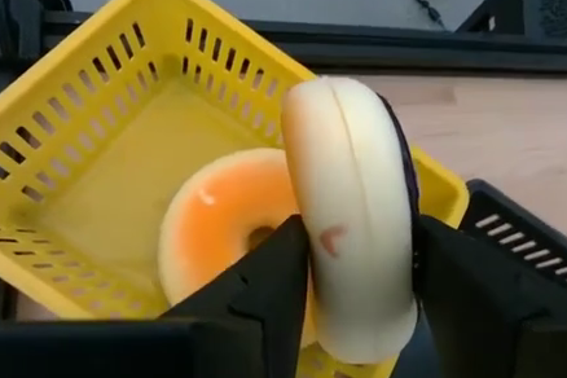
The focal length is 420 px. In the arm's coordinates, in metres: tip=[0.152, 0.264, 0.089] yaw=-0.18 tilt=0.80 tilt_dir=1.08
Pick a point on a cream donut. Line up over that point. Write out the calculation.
Cream donut: pixel (348, 223)
Where the gripper would land: (359, 229)
Offset right in the image: about -0.009 m
Offset up in the image: about -0.004 m
Image right, in the arm's axes = (cos(yaw), sin(yaw)) = (cos(-0.18), sin(-0.18)) = (0.984, -0.179)
Image up, in the arm's axes = (-sin(yaw), cos(yaw)) = (0.179, 0.984)
Move = offset right * image right + offset up * image up = -0.009 * (0.984, -0.179) + (-0.004) * (0.179, 0.984) = (-0.010, -0.002) m
Target = tip + move = (0.152, 0.264) + (-0.010, -0.002) = (0.142, 0.262) m
Length of the move = sqrt((-0.010)^2 + (-0.002)^2) = 0.010 m
Lined up before the move (within 0.02 m)? 0.010 < 0.02, so yes
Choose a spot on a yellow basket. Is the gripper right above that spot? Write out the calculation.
Yellow basket: pixel (57, 177)
Where the gripper would land: (359, 229)
Offset right in the image: about -0.098 m
Offset up in the image: about 0.033 m
Image right, in the arm's axes = (cos(yaw), sin(yaw)) = (cos(-0.18), sin(-0.18)) = (0.984, -0.179)
Image up, in the arm's axes = (-sin(yaw), cos(yaw)) = (0.179, 0.984)
Move = offset right * image right + offset up * image up = -0.098 * (0.984, -0.179) + 0.033 * (0.179, 0.984) = (-0.091, 0.050) m
Target = tip + move = (0.152, 0.264) + (-0.091, 0.050) = (0.061, 0.314) m
Length of the move = sqrt((-0.091)^2 + 0.050^2) = 0.104 m
Lined up (within 0.02 m)? 0.104 >= 0.02, so no
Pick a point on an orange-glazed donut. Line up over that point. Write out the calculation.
Orange-glazed donut: pixel (220, 236)
Where the gripper would land: (359, 229)
Offset right in the image: about -0.031 m
Offset up in the image: about 0.010 m
Image right, in the arm's axes = (cos(yaw), sin(yaw)) = (cos(-0.18), sin(-0.18)) = (0.984, -0.179)
Image up, in the arm's axes = (-sin(yaw), cos(yaw)) = (0.179, 0.984)
Move = offset right * image right + offset up * image up = -0.031 * (0.984, -0.179) + 0.010 * (0.179, 0.984) = (-0.029, 0.015) m
Target = tip + move = (0.152, 0.264) + (-0.029, 0.015) = (0.123, 0.279) m
Length of the move = sqrt((-0.029)^2 + 0.015^2) = 0.033 m
Lined up before the move (within 0.02 m)? 0.033 >= 0.02, so no
